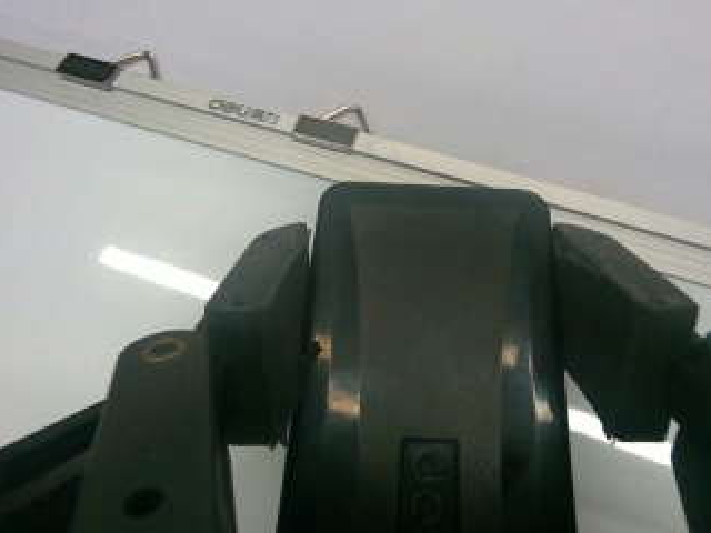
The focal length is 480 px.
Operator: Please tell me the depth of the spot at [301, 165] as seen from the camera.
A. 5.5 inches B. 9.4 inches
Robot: A
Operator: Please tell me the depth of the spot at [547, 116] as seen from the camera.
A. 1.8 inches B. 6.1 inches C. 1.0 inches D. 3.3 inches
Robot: B
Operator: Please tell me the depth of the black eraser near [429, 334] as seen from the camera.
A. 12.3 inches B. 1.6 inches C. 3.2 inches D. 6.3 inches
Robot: C
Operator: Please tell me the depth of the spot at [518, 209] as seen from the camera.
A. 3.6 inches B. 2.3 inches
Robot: A
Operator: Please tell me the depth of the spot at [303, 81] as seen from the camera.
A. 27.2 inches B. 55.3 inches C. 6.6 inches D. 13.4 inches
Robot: C
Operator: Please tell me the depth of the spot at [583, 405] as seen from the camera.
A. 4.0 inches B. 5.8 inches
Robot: A
